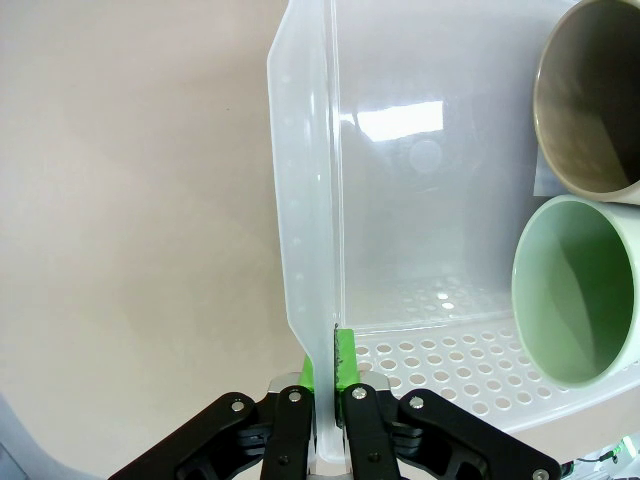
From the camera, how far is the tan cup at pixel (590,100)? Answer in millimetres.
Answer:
158 mm
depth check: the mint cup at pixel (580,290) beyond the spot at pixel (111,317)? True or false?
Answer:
False
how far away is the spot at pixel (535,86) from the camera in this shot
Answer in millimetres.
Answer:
162 mm
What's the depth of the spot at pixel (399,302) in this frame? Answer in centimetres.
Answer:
21.7 cm
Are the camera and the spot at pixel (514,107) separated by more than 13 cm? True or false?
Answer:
True
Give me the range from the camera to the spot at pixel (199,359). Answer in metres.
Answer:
0.234 m
